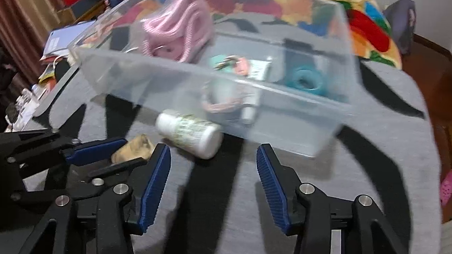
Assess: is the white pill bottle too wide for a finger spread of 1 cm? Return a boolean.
True
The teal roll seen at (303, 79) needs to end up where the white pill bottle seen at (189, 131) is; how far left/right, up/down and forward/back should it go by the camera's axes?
11.0 cm to the left; 4.4 cm down; 4.2 cm back.
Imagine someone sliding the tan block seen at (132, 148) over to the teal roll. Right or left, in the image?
Right.
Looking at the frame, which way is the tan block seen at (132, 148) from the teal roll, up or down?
Down.
